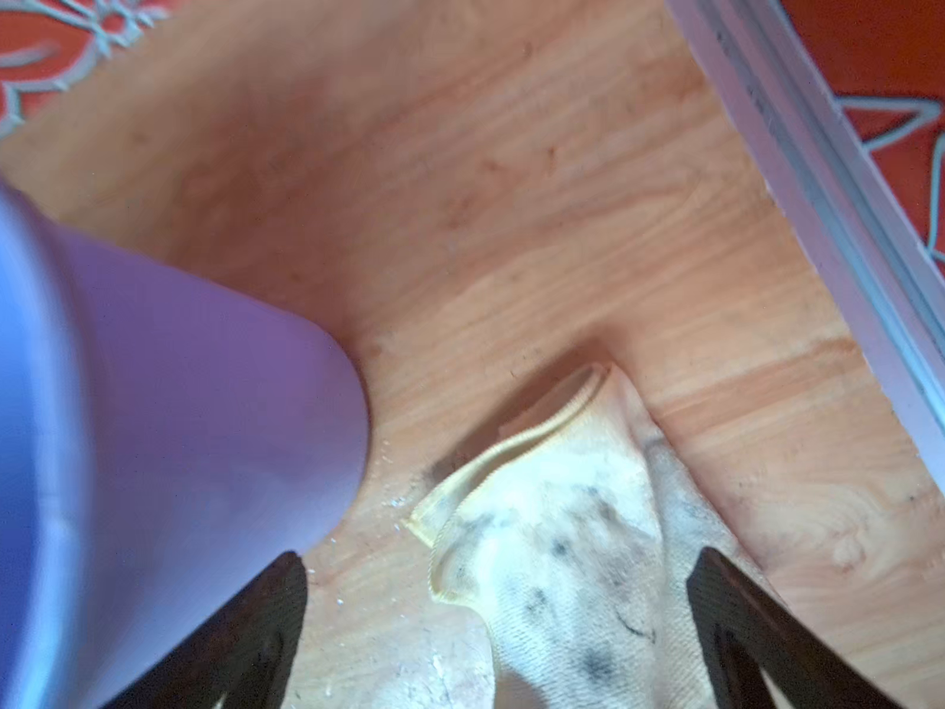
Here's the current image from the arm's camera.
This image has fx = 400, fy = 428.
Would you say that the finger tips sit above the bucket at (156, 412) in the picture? no
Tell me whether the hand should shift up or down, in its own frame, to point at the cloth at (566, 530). down
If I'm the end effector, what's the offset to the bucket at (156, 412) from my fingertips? 0.104 metres to the left, 0.019 metres up, 0.035 metres forward
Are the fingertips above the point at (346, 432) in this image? no
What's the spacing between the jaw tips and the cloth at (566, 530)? 0.135 metres
